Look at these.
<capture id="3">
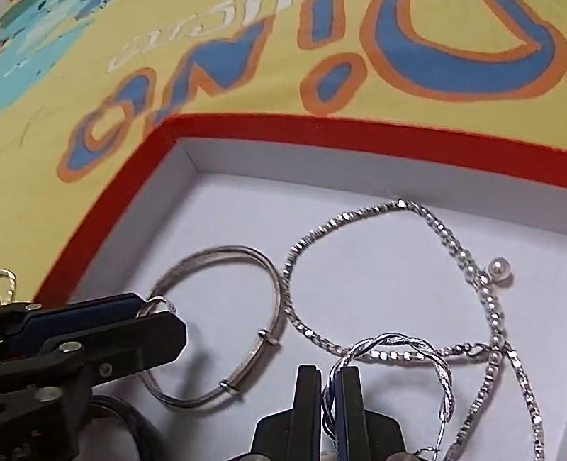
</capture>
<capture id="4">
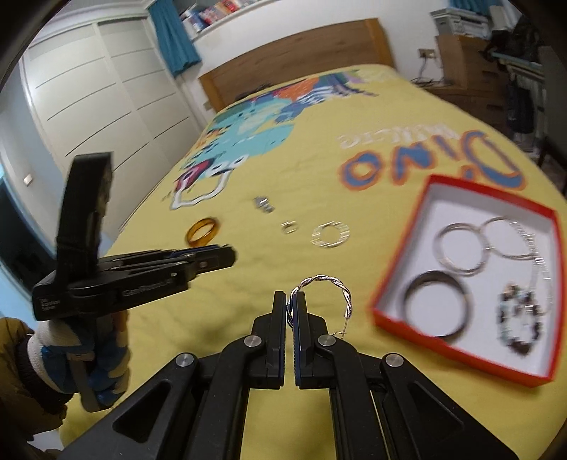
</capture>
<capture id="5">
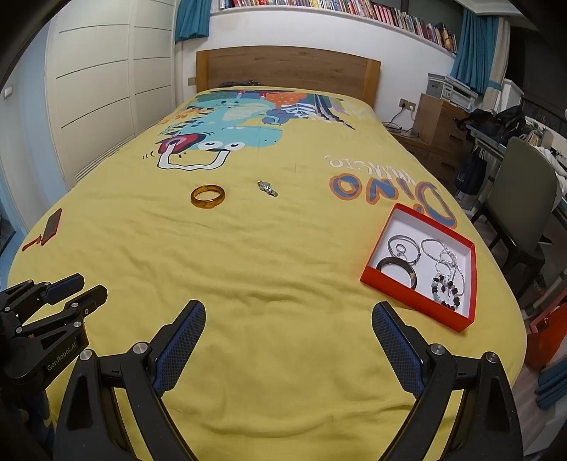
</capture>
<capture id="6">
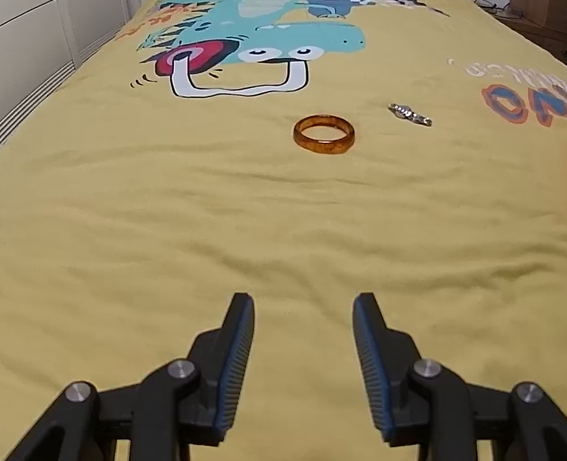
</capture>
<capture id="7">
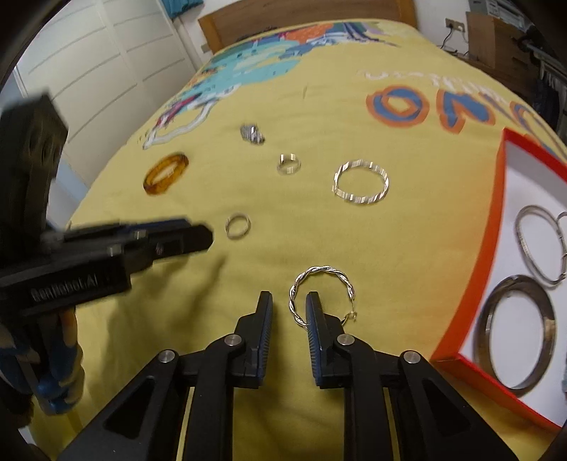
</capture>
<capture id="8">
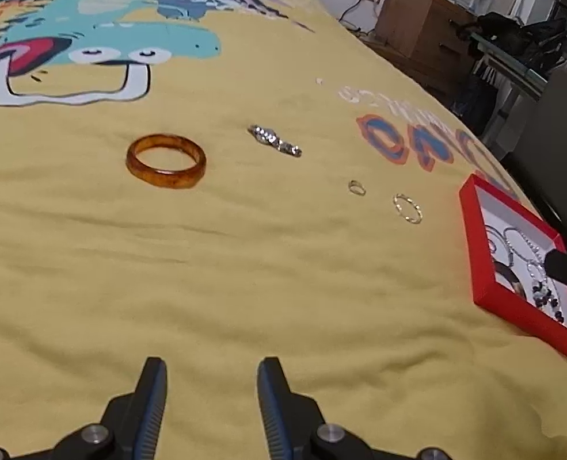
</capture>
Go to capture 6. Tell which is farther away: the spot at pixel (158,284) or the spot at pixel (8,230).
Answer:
spot at pixel (8,230)
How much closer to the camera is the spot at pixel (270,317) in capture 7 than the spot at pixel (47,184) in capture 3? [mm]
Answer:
199
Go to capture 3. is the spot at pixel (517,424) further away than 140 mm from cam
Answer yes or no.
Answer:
No.
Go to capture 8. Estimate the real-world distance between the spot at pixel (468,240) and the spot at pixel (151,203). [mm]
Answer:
355
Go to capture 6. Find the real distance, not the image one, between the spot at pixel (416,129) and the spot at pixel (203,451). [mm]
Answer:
420
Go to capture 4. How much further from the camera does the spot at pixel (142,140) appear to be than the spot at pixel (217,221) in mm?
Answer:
783
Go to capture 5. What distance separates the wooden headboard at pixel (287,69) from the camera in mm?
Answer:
1377
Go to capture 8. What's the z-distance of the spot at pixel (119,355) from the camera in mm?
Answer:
189
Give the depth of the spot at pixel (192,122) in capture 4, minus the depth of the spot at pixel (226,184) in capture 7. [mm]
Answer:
1537
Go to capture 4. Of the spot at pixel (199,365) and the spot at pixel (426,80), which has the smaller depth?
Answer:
spot at pixel (199,365)
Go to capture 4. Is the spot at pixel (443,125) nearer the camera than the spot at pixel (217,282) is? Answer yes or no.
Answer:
No.
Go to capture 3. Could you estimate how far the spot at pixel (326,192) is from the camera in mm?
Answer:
188
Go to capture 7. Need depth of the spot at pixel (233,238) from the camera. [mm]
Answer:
159
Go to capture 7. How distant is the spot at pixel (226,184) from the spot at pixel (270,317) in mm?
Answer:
143
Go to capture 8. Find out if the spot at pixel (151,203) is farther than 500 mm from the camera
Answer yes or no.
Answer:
No.
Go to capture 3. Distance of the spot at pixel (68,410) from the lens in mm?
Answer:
88
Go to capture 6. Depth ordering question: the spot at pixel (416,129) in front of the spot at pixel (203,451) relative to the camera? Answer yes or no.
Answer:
No.
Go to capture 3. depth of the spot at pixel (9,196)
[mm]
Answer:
315
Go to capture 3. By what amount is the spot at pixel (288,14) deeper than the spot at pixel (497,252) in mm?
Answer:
178
